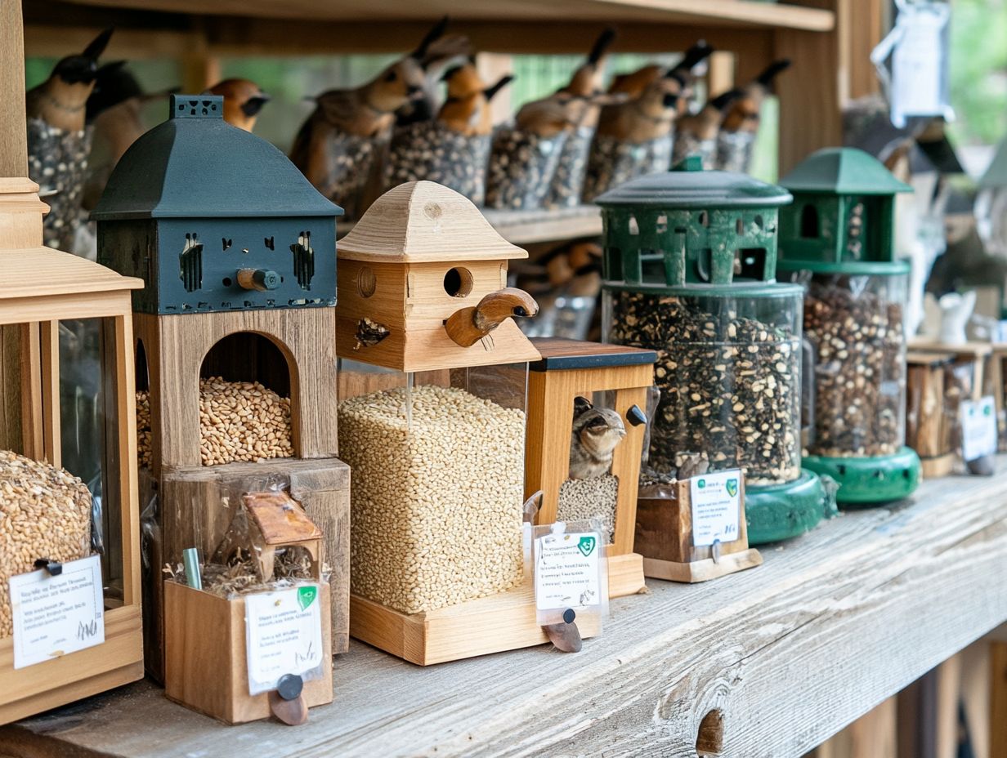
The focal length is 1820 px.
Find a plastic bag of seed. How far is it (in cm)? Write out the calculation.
Pixel: (439, 158)
Opposite edges: (391, 147), (485, 169)
Size in the image = √((485 - 391)² + (169 - 147)²) = 97 px
Real size ≈ 9.1 cm
Depth = focal length · real size / size in the image = 1820 · 9.1 / 97 = 170.7 cm
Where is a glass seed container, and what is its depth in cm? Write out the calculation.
Pixel: (715, 333)
Opposite edges: (664, 173), (778, 538)
Size in the image = √((778 - 664)² + (538 - 173)²) = 382 px
Real size ≈ 31.2 cm
Depth = focal length · real size / size in the image = 1820 · 31.2 / 382 = 148.6 cm
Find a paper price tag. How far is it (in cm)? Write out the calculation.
Pixel: (56, 611)
Opposite edges: (14, 666), (100, 564)
Size in the image = √((100 - 14)² + (666 - 564)²) = 133 px
Real size ≈ 8.5 cm
Depth = focal length · real size / size in the image = 1820 · 8.5 / 133 = 116.3 cm
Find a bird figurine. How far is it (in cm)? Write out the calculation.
Pixel: (359, 130)
Opposite edges: (316, 186), (445, 17)
Size in the image = √((445 - 316)² + (186 - 17)²) = 213 px
Real size ≈ 19.6 cm
Depth = focal length · real size / size in the image = 1820 · 19.6 / 213 = 167.5 cm
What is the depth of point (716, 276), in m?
1.47
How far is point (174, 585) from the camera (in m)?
1.19
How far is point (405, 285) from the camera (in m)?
1.24
